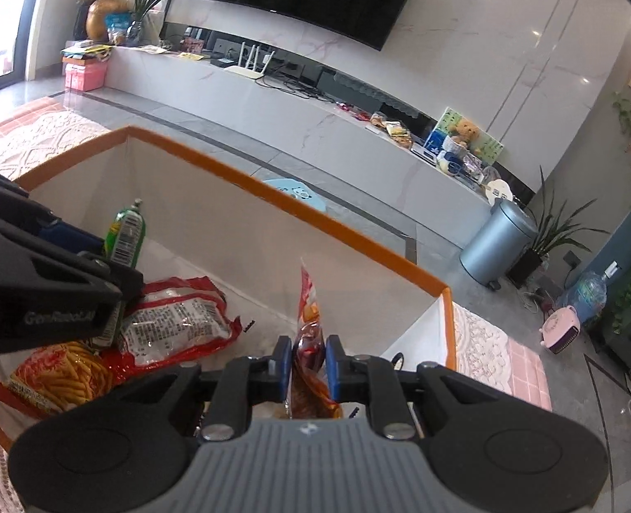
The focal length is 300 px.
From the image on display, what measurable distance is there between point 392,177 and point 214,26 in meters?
1.394

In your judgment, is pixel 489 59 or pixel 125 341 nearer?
pixel 125 341

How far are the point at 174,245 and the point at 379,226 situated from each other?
3.851 feet

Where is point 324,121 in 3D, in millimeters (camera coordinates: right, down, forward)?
(45, -647, 1381)

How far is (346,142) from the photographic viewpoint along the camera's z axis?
1.414 m

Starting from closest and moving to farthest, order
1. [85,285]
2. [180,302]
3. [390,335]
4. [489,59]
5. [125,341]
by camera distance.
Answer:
[85,285] → [125,341] → [180,302] → [390,335] → [489,59]

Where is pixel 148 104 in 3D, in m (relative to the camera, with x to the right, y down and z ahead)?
(-0.951, -0.889, 1.440)

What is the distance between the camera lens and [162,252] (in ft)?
0.882

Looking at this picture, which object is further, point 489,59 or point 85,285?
point 489,59

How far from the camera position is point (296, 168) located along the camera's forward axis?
144.6 cm

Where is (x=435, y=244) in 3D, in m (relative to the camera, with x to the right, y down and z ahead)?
(0.597, -0.064, 1.462)

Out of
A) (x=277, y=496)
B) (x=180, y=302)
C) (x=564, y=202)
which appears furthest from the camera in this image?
(x=564, y=202)

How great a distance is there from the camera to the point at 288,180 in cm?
102.4

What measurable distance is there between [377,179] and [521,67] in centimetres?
105.6

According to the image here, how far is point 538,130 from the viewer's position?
1.279 m

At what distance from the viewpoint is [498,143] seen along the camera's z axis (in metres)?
1.400

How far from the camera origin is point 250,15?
1.315 m

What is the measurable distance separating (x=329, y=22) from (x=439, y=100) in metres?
0.694

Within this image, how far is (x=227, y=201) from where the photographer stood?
0.724 ft

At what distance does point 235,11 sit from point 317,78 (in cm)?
66.0

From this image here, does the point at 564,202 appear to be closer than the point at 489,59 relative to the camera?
No

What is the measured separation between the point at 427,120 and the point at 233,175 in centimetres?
161.7

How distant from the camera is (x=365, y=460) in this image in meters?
0.047
